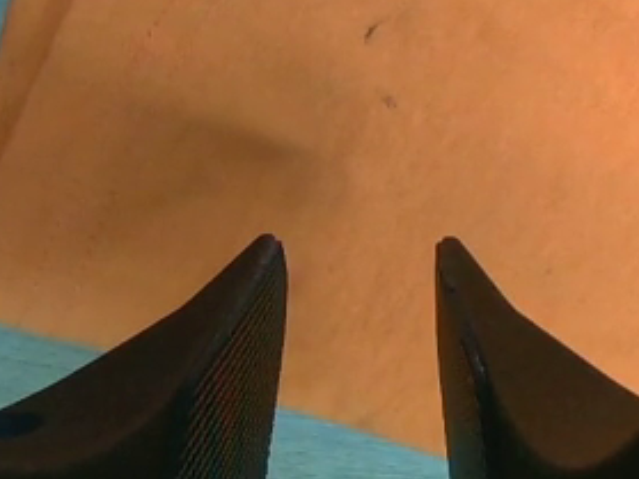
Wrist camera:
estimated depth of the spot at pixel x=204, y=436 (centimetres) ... 9.2
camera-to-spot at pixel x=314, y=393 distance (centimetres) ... 19.3
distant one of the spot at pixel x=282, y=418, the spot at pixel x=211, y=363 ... spot at pixel x=282, y=418
